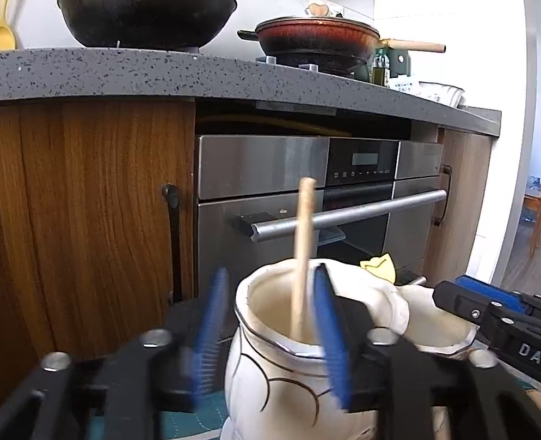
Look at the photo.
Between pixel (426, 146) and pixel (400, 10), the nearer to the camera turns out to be pixel (426, 146).
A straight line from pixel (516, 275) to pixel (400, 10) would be 1.62 m long.
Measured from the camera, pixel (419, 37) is 1.07 m away.
